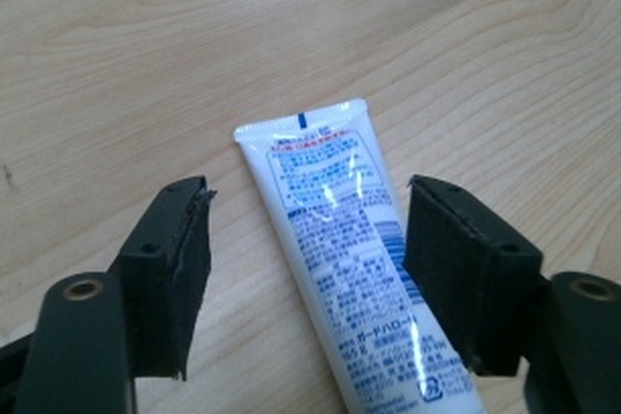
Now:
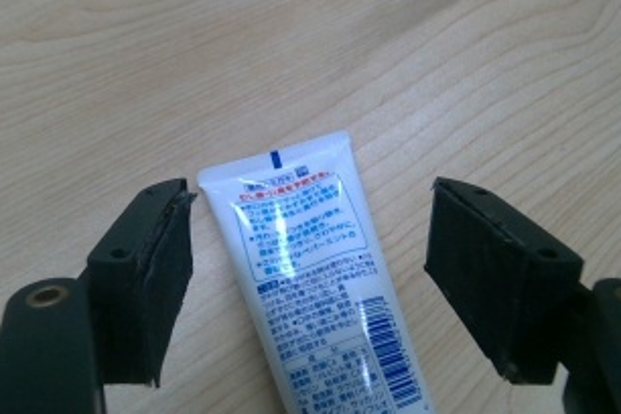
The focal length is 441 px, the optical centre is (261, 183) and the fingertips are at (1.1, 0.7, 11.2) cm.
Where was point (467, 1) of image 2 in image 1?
[466, 4]
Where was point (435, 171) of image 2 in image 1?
[441, 137]
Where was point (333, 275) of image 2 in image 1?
[354, 203]
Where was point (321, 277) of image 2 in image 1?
[343, 204]
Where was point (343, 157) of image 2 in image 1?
[362, 120]
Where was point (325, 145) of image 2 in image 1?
[346, 110]
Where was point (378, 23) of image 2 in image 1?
[389, 19]
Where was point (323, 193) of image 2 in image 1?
[344, 145]
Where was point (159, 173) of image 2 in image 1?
[200, 132]
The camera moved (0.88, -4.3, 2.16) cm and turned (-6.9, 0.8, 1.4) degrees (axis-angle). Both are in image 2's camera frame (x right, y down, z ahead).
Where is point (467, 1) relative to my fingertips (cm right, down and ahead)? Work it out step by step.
In image 1: (466, 4)
Lens distortion: small
Corrected for the turn = (466, 4) rotated by (6.9, -0.8, -1.4) degrees = (465, -65)
Parallax in y = -65 - 1 = -66 px
Pixels from centre = -65 - 183 = -248 px
Depth = (focal length · move down - pixels from centre · move ahead) / parallax = (441 · (-4.3) - (-248) · 2.16) / (-66) = (-1896.3 - (-535.68)) / (-66) = -1360.62 / (-66) = 20.6 cm
Right of the camera = (x - centre x) · depth / focal length = (467 - 261) · 20.6 / 441 = 9.6 cm
Down from the camera = (y - centre y) · depth / focal length = (1 - 183) · 20.6 / 441 = -8.5 cm
Offset = (right, down, depth) - fingertips = (9.6, -8.5, 20.6) - (1.1, 0.7, 11.2) = (8.5, -9.2, 9.4) cm
Between the fingers? no
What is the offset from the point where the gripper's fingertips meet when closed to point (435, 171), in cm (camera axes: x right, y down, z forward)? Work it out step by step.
In image 1: (441, 137)
Lens distortion: small
Corrected for the turn = (441, 137) rotated by (6.9, -0.8, -1.4) degrees = (436, 78)
Parallax in y = 78 - 171 = -93 px
Pixels from centre = 78 - 183 = -105 px
Depth = (focal length · move down - pixels from centre · move ahead) / parallax = (441 · (-4.3) - (-105) · 2.16) / (-93) = (-1896.3 - (-226.8)) / (-93) = -1669.5 / (-93) = 18.0 cm
Right of the camera = (x - centre x) · depth / focal length = (435 - 261) · 18.0 / 441 = 7.1 cm
Down from the camera = (y - centre y) · depth / focal length = (171 - 183) · 18.0 / 441 = -0.5 cm
Offset = (right, down, depth) - fingertips = (7.1, -0.5, 18.0) - (1.1, 0.7, 11.2) = (6.0, -1.2, 6.8) cm
Between the fingers? no
